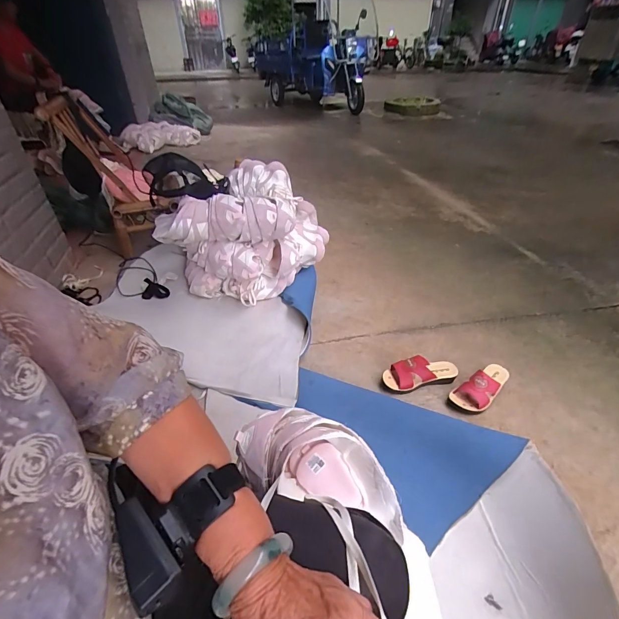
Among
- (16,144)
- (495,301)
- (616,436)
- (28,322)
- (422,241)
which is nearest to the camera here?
(28,322)

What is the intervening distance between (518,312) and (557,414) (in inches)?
18.18

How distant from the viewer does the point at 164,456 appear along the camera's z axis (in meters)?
0.267

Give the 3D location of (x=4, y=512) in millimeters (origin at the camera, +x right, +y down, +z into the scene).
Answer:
(-151, 100, 173)

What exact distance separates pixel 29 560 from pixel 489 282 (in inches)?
62.93

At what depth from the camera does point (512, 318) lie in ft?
4.144

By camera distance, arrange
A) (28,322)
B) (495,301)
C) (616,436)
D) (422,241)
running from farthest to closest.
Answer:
(422,241) → (495,301) → (616,436) → (28,322)

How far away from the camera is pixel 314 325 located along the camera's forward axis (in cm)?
119.9

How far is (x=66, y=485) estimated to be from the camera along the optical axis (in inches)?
8.02

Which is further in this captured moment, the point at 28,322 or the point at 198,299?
the point at 198,299

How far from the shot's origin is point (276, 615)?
22.4cm

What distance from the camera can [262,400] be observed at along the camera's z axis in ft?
3.082

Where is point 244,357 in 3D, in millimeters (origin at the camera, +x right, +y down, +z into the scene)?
(-191, 140, 1028)

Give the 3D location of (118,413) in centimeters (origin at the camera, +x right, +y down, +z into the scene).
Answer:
(-14.7, 8.0, 27.0)

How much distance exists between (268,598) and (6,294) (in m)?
0.251

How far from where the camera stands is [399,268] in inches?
61.45

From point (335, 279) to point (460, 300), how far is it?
0.495 m

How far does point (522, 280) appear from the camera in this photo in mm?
1479

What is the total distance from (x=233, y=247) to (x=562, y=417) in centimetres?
107.7

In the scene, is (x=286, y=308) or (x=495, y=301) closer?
(x=286, y=308)

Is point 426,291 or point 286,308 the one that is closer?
point 286,308

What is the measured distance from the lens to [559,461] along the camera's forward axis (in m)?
0.838

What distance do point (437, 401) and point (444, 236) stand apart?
1.072 m
